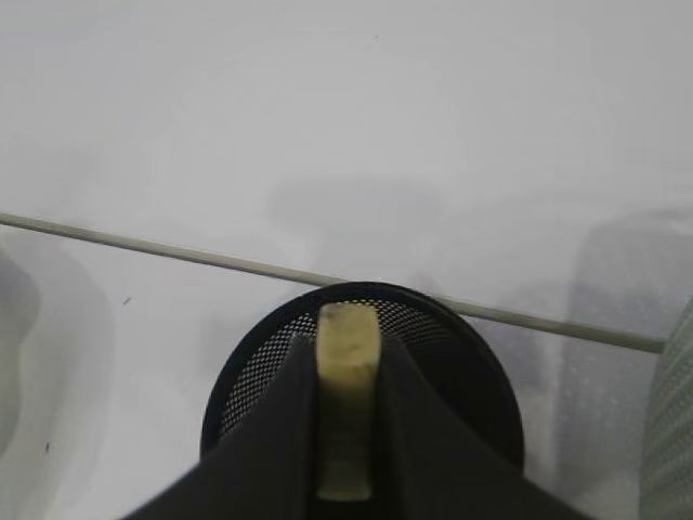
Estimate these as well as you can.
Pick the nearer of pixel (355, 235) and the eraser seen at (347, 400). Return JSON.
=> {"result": "eraser seen at (347, 400)"}
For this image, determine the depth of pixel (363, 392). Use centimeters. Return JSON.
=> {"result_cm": 10.1}
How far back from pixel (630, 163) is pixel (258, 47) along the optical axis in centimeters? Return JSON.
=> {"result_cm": 9.5}
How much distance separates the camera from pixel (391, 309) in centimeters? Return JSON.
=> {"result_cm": 16.4}
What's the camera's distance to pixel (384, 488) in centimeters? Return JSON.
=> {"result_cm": 9.8}
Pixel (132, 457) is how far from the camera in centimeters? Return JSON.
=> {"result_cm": 24.4}
